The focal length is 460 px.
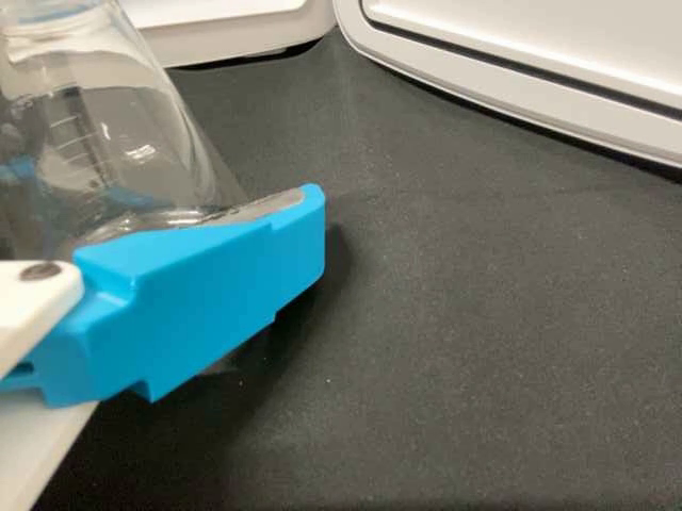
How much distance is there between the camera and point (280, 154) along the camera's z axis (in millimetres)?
235

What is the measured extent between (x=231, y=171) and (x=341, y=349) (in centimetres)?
11.6

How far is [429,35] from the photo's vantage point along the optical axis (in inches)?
10.26

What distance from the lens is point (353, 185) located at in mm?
214

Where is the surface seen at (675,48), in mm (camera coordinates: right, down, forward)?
(133, -82, 184)

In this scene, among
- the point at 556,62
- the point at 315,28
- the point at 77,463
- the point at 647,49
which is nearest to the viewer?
the point at 77,463

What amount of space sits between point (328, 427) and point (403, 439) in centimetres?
2.1

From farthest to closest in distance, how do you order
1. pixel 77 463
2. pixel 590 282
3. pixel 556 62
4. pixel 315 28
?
pixel 315 28 > pixel 556 62 > pixel 590 282 > pixel 77 463

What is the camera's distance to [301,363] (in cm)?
14.9

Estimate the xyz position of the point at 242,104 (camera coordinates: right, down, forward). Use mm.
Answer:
(-56, -90, 275)

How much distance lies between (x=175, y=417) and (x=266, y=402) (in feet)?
0.088

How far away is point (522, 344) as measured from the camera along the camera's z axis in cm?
15.1

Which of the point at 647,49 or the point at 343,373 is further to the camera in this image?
the point at 647,49

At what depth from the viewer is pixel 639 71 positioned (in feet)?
0.644

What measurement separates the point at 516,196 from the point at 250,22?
214mm

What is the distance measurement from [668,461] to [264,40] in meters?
0.313

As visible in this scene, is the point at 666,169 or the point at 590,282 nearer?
the point at 590,282

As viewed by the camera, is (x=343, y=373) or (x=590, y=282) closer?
(x=343, y=373)

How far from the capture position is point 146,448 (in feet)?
0.433

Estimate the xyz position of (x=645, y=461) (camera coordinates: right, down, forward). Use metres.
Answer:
(0.082, 0.054, 0.124)

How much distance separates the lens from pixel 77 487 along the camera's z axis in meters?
0.125

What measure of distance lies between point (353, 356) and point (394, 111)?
162mm

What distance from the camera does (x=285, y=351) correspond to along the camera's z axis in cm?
15.2
